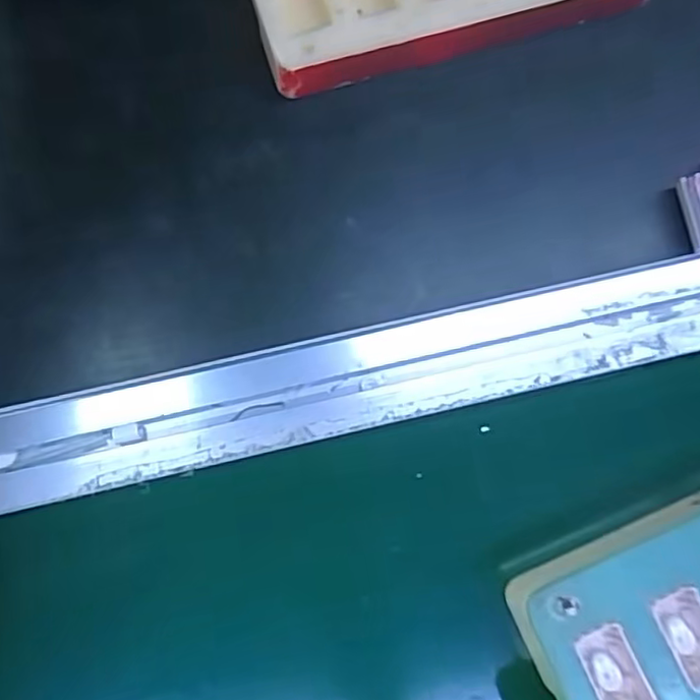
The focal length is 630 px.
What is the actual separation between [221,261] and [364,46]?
0.388 feet

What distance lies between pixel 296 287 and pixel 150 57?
143mm

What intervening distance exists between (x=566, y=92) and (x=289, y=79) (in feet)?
0.438

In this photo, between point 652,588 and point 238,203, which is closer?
point 652,588

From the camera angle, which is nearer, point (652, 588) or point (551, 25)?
point (652, 588)

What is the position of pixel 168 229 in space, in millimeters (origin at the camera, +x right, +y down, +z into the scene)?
(-85, -57, 281)

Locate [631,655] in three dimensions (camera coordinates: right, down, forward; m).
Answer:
(0.102, 0.110, 0.254)

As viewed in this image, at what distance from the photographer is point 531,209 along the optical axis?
291 mm

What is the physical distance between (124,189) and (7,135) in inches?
2.46

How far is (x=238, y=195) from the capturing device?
0.285m

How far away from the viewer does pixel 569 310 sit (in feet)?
0.939

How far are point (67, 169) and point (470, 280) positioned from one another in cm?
19.4

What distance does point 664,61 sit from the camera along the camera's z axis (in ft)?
1.031

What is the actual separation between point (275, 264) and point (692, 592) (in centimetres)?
20.8

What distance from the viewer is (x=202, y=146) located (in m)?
0.289

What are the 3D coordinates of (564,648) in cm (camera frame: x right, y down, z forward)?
(7.8, 10.8, 25.3)

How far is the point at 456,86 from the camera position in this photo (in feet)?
0.971

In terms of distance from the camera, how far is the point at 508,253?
286 millimetres

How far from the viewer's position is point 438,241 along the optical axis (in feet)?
0.929

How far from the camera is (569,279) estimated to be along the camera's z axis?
0.286 meters

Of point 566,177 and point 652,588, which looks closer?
point 652,588
